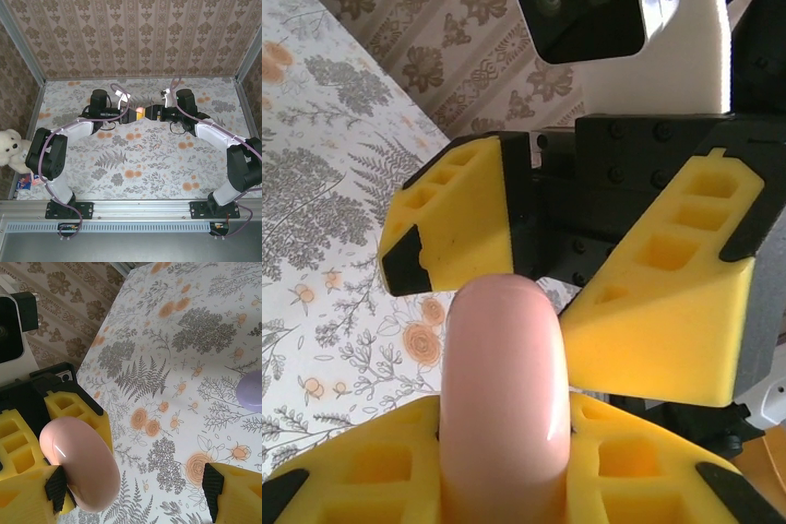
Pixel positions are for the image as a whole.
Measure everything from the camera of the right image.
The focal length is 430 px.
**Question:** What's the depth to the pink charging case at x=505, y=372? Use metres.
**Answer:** 0.061 metres.

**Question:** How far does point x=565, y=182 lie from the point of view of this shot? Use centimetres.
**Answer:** 16.6 centimetres.

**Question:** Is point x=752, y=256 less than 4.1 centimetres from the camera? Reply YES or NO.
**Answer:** NO.

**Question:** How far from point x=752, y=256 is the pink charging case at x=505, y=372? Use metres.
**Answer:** 0.051 metres.

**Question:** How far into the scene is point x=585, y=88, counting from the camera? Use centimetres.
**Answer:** 15.8 centimetres.

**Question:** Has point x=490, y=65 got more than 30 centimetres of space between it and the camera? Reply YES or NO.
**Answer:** YES.

